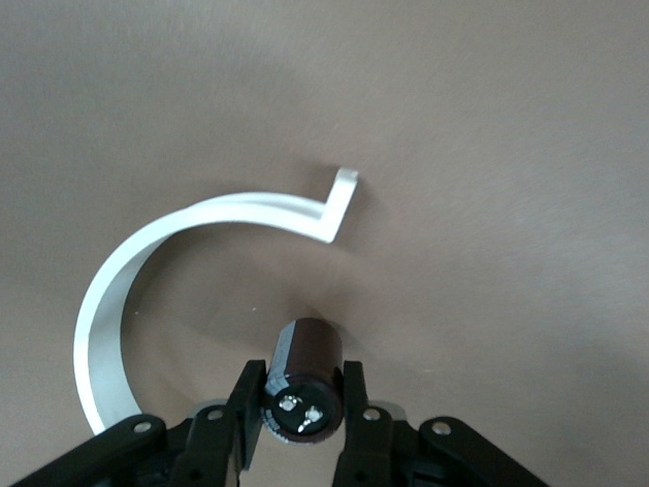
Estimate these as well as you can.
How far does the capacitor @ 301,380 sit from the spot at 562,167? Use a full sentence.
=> The distance separating the spot at 562,167 and the capacitor @ 301,380 is roughly 13.1cm.
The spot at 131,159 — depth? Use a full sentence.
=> The image puts the spot at 131,159 at a depth of 17.5cm.
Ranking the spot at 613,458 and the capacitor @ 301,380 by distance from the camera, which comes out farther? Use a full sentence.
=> Comparing how far the spot at 613,458 and the capacitor @ 301,380 are from the camera, the farther is the spot at 613,458.
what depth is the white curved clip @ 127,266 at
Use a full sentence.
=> In camera coordinates, the white curved clip @ 127,266 has a depth of 16.3cm.
